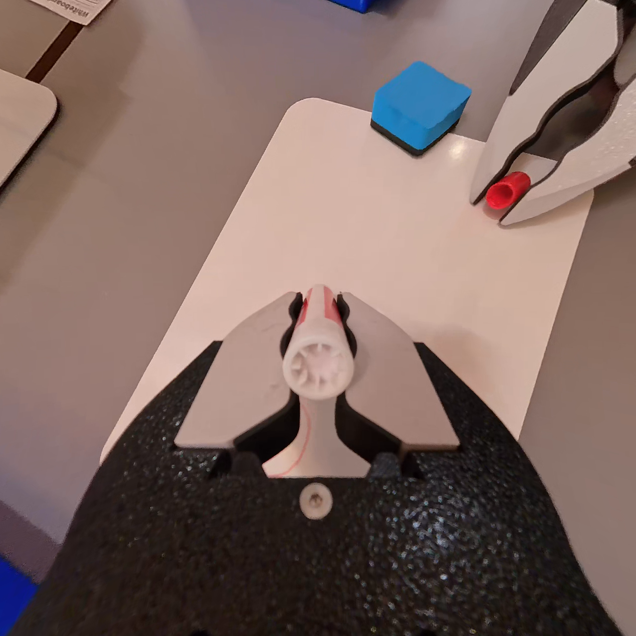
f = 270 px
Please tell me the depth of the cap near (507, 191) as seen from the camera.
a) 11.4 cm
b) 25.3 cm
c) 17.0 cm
c)

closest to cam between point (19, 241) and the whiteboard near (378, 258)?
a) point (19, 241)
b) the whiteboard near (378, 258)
b)

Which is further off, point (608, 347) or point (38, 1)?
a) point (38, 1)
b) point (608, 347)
a)

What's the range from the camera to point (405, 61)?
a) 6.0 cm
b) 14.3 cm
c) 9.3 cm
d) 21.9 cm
d)

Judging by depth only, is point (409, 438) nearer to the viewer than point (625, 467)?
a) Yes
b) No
a)

